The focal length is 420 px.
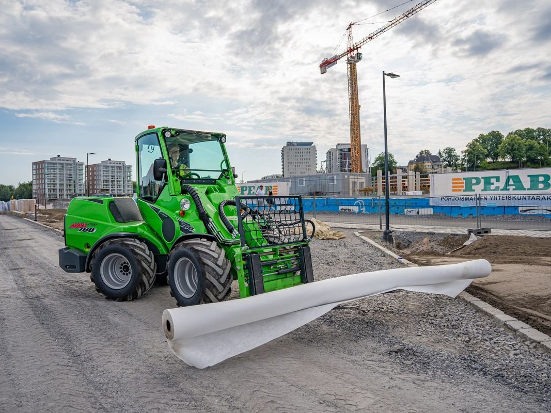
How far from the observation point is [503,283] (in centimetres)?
736

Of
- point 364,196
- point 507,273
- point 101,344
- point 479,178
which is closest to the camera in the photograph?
point 101,344

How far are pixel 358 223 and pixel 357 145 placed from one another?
48634mm

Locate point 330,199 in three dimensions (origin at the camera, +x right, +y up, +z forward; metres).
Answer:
(3.75, 0.47, 28.57)

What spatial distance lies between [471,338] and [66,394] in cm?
450

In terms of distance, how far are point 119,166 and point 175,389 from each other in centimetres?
5011

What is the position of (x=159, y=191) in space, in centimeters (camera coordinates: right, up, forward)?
(-193, 24, 690)

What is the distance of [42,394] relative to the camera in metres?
3.73

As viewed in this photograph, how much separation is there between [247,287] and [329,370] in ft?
5.36

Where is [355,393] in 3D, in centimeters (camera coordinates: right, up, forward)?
(71, -165, 372)

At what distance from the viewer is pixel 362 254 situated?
39.9 ft

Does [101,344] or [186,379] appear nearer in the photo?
[186,379]

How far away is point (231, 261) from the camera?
5.76 m

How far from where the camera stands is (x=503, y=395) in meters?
3.72

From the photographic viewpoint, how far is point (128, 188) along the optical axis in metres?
11.5

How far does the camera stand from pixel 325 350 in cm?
474

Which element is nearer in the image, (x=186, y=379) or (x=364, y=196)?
(x=186, y=379)

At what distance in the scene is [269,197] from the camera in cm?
589

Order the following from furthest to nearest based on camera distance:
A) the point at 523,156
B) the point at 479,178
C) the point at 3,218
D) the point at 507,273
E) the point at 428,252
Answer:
the point at 523,156 → the point at 3,218 → the point at 479,178 → the point at 428,252 → the point at 507,273

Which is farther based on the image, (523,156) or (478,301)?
(523,156)

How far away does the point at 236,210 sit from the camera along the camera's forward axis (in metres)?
5.82

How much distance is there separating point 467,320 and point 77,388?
190 inches

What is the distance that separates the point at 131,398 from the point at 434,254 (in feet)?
33.7
